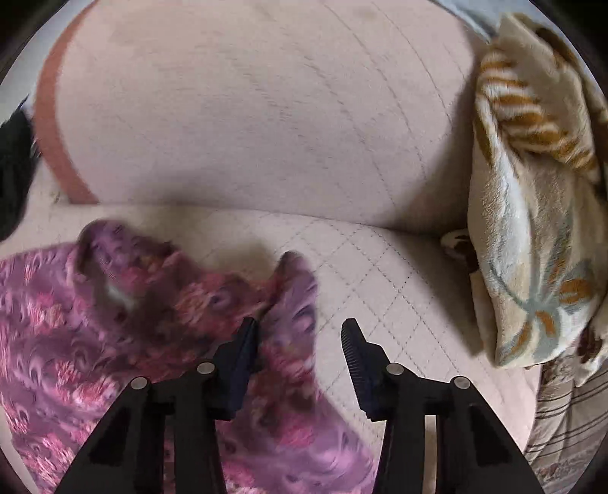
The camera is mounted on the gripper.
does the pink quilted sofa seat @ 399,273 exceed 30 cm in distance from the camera Nope
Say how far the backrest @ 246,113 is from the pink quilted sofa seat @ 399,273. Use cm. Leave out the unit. 18.5
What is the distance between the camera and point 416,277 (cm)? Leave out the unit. 21.1
